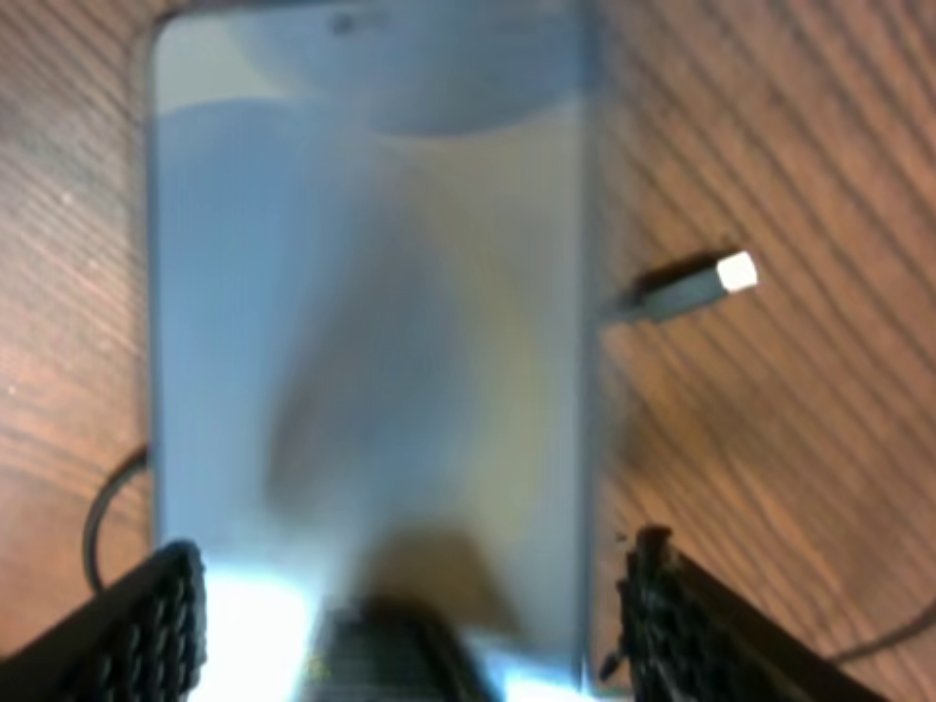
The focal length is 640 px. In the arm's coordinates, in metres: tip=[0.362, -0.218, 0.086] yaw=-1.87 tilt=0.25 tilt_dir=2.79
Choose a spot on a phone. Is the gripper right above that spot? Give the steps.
Phone: at (377, 281)
Where the gripper would land: (400, 256)
Offset right in the picture ≈ -0.006 m
Offset up in the picture ≈ -0.008 m
Picture right, in the arm's axes = (cos(yaw), sin(yaw)) = (cos(-1.87), sin(-1.87)) = (-0.295, -0.956)
Picture up, in the arm's axes = (-sin(yaw), cos(yaw)) = (0.956, -0.295)
Move = offset right × picture right + offset up × picture up = -0.006 × (-0.295, -0.956) + (-0.008) × (0.956, -0.295) = (-0.006, 0.008) m
Target = tip + move = (0.362, -0.218) + (-0.006, 0.008) = (0.356, -0.210) m
Length of the move = √((-0.006)² + 0.008²) = 0.010 m
Lined up (within 0.02 m)? 0.010 < 0.02, so yes
